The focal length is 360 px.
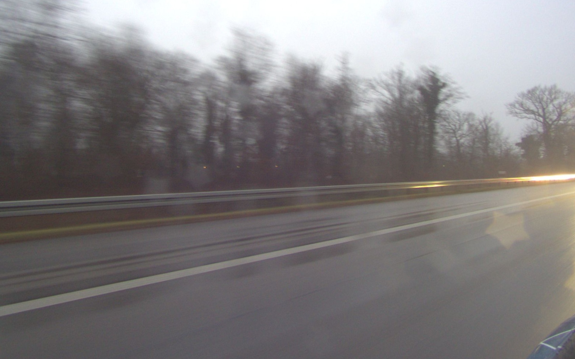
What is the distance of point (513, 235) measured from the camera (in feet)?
27.4

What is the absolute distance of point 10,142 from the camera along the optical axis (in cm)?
2144

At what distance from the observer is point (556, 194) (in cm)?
2116

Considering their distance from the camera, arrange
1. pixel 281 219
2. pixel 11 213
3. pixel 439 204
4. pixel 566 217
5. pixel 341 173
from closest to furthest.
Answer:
pixel 11 213 → pixel 281 219 → pixel 566 217 → pixel 439 204 → pixel 341 173

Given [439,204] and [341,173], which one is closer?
[439,204]

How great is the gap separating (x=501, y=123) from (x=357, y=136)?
131ft

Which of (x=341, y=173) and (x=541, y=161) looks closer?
(x=341, y=173)

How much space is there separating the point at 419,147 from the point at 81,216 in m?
52.8

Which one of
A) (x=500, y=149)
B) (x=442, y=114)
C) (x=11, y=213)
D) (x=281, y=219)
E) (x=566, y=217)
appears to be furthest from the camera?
(x=500, y=149)

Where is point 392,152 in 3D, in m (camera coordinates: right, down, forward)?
(14.34, -3.58, 50.86)

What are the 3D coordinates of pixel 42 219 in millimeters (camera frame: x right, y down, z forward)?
(-8295, 1314, 11750)

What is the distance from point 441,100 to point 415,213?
53261mm

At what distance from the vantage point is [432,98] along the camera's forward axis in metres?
60.1

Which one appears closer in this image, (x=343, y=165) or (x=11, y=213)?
(x=11, y=213)

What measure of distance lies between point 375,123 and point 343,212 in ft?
145

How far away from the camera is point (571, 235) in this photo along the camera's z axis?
8.60m

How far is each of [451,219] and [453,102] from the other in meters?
54.2

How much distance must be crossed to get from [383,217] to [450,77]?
5612cm

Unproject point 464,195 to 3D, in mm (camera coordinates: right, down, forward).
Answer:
(9311, 778, 19905)

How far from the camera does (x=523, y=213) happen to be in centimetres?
1238

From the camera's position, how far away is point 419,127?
5653cm

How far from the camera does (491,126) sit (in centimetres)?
7123

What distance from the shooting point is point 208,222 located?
31.1 feet
